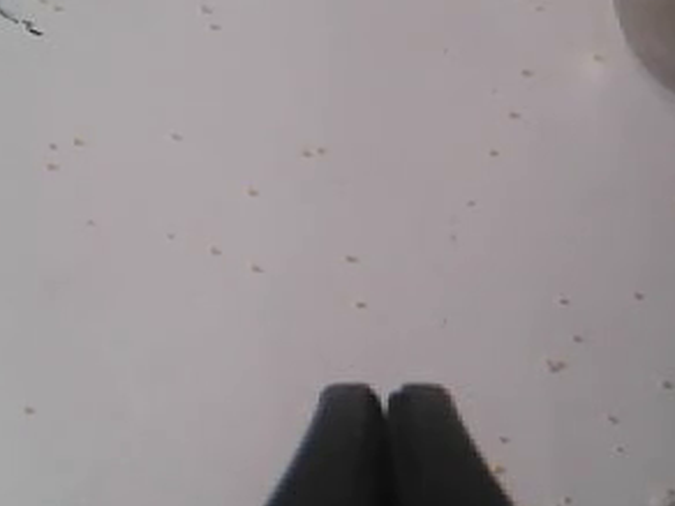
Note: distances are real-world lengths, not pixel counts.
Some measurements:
Operator: Measure the spot at pixel (583, 493) to the spot at pixel (45, 426), straight line. Answer in a sentence.
Robot: The distance separating the spot at pixel (583, 493) and the spot at pixel (45, 426) is roughly 126 mm.
Operator: What's the depth of the spot at pixel (199, 8) in this frame? Answer in a sentence.
Robot: The camera is separated from the spot at pixel (199, 8) by 304 mm.
Operator: depth from camera for the spot at pixel (1, 500)
Answer in a sentence.
Robot: The depth of the spot at pixel (1, 500) is 262 mm.
Operator: What's the camera depth reading for the spot at pixel (181, 24)? Answer in a sentence.
Robot: Measured from the camera, the spot at pixel (181, 24) is 302 mm away.
Operator: What depth would a depth sensor at the camera report for the spot at pixel (583, 493)? Answer in a sentence.
Robot: From the lens, the spot at pixel (583, 493) is about 272 mm away.
Operator: what is distance of the spot at pixel (45, 426) to the camera
Answer in a sentence.
Robot: In this image, the depth of the spot at pixel (45, 426) is roughly 268 mm.
